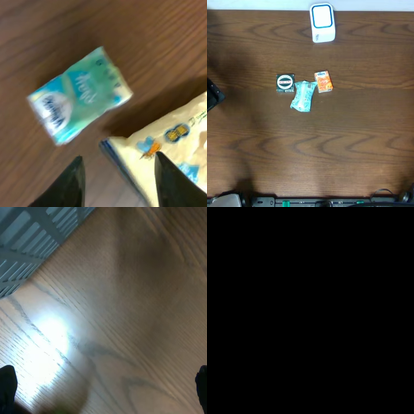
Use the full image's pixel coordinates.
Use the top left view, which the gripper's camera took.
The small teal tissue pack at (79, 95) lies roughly 75mm from the fingertips.
